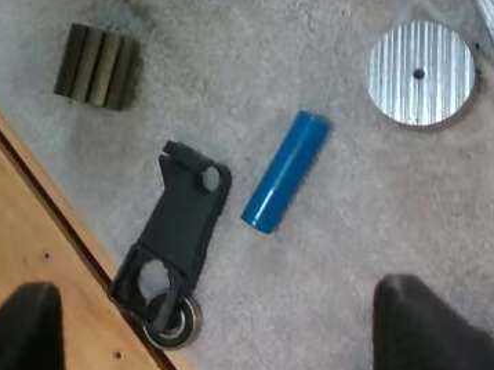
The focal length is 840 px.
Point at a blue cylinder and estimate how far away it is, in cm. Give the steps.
Position in the image: (297, 153)
Opposite edges: (255, 228), (317, 117)
Span in pixels = √((317 - 255)² + (228 - 117)²) = 127 px
True span ≈ 6.5 cm
Depth = focal length · true span / span in pixels = 840 · 6.5 / 127 = 43.0 cm
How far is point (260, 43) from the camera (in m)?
0.456
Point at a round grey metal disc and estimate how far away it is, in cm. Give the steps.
Position in the image: (422, 72)
Opposite edges: (369, 74), (475, 74)
Span in pixels = 475 - 369 = 106 px
True span ≈ 4.7 cm
Depth = focal length · true span / span in pixels = 840 · 4.7 / 106 = 37.2 cm
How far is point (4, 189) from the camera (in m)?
0.503
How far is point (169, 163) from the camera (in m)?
0.453
